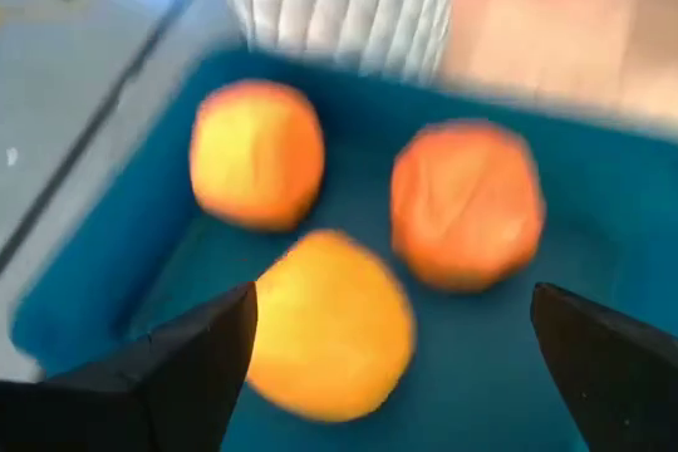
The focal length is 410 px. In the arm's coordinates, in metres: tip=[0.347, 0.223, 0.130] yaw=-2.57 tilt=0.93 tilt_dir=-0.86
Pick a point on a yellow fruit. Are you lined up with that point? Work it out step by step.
Yellow fruit: at (335, 332)
Going straight down, the gripper lands at: (408, 366)
Error right in the picture ~ -0.025 m
Error up in the picture ~ 0.008 m
Picture right, in the arm's axes = (cos(yaw), sin(yaw)) = (cos(-2.57), sin(-2.57)) = (-0.841, -0.541)
Picture up, in the arm's axes = (-sin(yaw), cos(yaw)) = (0.541, -0.841)
Move = error right * picture right + error up * picture up = -0.025 * (-0.841, -0.541) + 0.008 * (0.541, -0.841) = (0.025, 0.007) m
Goal = tip + move = (0.347, 0.223) + (0.025, 0.007) = (0.372, 0.230) m
Length of the move = sqrt(0.025**2 + 0.007**2) = 0.026 m
Lined up (within 0.02 m)? 0.026 >= 0.02, so no
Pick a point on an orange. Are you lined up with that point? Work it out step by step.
Orange: at (256, 157)
Going straight down, the gripper lands at: (408, 366)
Error right in the picture ~ -0.067 m
Error up in the picture ~ 0.098 m
Picture right, in the arm's axes = (cos(yaw), sin(yaw)) = (cos(-2.57), sin(-2.57)) = (-0.841, -0.541)
Picture up, in the arm's axes = (-sin(yaw), cos(yaw)) = (0.541, -0.841)
Move = error right * picture right + error up * picture up = -0.067 * (-0.841, -0.541) + 0.098 * (0.541, -0.841) = (0.109, -0.046) m
Goal = tip + move = (0.347, 0.223) + (0.109, -0.046) = (0.456, 0.177) m
Length of the move = sqrt(0.109**2 + (-0.046)**2) = 0.118 m
Lined up (within 0.02 m)? 0.118 >= 0.02, so no
